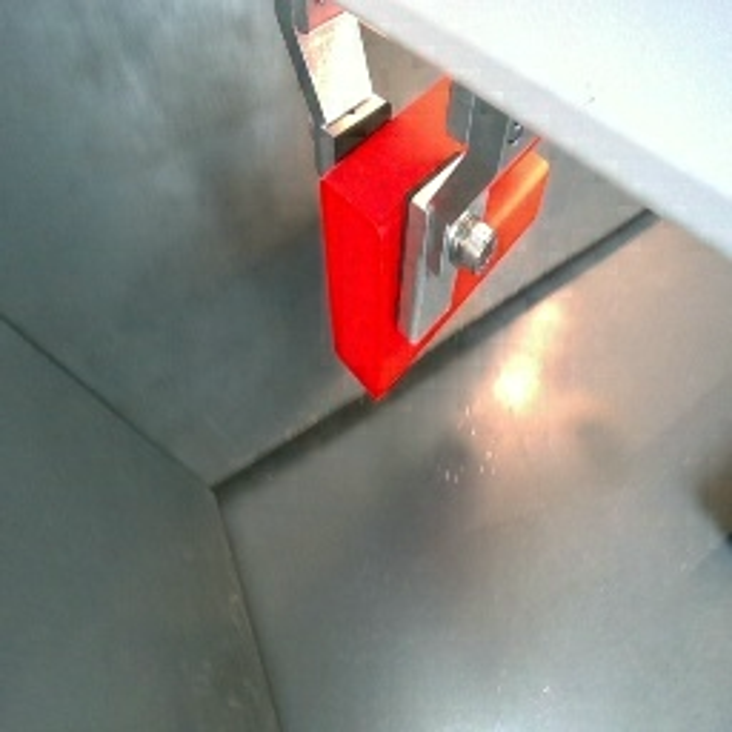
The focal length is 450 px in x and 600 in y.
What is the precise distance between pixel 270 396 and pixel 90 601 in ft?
0.341

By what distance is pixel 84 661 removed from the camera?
14.0 cm

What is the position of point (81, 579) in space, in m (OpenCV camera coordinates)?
(-0.095, 0.054, 0.153)

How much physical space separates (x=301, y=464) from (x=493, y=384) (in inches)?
4.45

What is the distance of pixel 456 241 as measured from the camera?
4.44 inches

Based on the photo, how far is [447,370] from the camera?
0.859ft

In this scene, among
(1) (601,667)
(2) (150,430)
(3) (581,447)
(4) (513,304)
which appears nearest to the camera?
(1) (601,667)

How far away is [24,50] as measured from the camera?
190 mm

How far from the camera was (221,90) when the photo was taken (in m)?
0.216

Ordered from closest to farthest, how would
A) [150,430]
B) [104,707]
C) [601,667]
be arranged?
[104,707] → [601,667] → [150,430]

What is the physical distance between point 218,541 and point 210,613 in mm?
29

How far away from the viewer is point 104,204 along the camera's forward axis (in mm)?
202

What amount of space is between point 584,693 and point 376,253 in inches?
6.43

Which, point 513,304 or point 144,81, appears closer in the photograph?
point 144,81

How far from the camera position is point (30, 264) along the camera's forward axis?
195 mm

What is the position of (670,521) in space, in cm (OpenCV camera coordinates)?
(15.1, 5.5, 21.4)

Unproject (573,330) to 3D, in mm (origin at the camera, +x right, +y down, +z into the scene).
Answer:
(131, -18, 271)

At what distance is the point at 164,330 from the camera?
0.699 feet

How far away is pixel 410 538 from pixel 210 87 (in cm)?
19.0

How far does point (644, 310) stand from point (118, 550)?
30.1 centimetres

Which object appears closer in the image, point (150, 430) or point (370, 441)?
point (150, 430)

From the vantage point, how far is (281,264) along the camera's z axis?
0.750 feet

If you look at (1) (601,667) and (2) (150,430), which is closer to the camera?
(1) (601,667)
